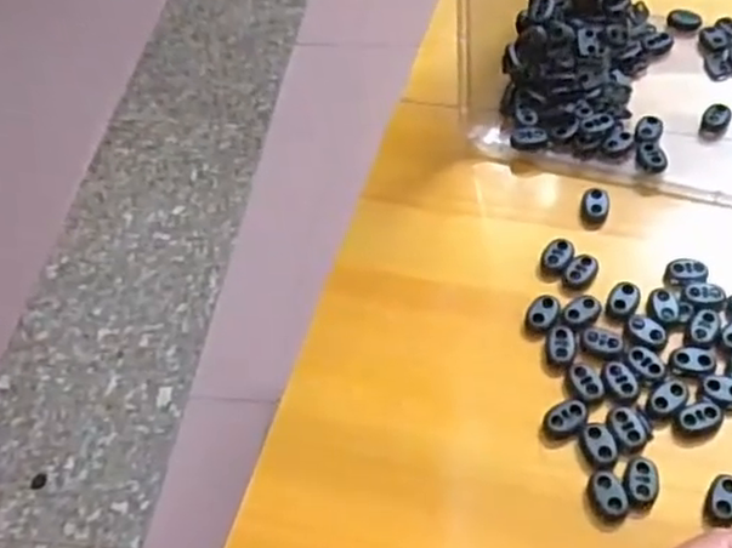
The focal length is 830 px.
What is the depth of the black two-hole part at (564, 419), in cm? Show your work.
Opposite edges: (542, 419), (587, 419)
Actual size ≈ 2.0 cm
Size in pixels = 587 − 542 = 45 px
Distance from the camera = focal length × actual size / size in pixels = 830 × 2.0 / 45 = 36.9 cm
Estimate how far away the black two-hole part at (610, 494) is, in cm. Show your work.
Opposite edges: (608, 471), (608, 524)
Actual size ≈ 2.3 cm
Size in pixels = 524 − 471 = 53 px
Distance from the camera = focal length × actual size / size in pixels = 830 × 2.3 / 53 = 36.0 cm
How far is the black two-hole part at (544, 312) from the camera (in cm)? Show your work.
Opposite edges: (542, 294), (542, 335)
Actual size ≈ 2.1 cm
Size in pixels = 335 − 294 = 41 px
Distance from the camera = focal length × actual size / size in pixels = 830 × 2.1 / 41 = 42.5 cm
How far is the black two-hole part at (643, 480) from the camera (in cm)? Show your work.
Opposite edges: (640, 456), (640, 510)
Actual size ≈ 2.4 cm
Size in pixels = 510 − 456 = 54 px
Distance from the camera = focal length × actual size / size in pixels = 830 × 2.4 / 54 = 36.9 cm
